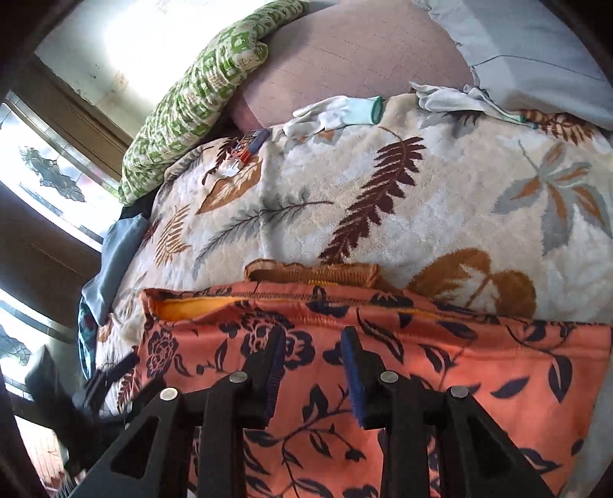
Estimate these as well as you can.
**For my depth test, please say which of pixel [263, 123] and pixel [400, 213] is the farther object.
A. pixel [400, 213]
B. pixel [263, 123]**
B

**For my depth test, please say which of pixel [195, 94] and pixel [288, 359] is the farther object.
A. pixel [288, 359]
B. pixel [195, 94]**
B

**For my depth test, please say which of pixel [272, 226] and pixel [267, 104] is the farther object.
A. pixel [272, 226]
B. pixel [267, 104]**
B

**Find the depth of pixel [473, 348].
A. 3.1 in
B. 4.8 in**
B

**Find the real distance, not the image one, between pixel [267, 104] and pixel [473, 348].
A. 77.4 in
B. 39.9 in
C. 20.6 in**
C

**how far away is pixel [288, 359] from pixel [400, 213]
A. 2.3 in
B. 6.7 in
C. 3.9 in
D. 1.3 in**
B

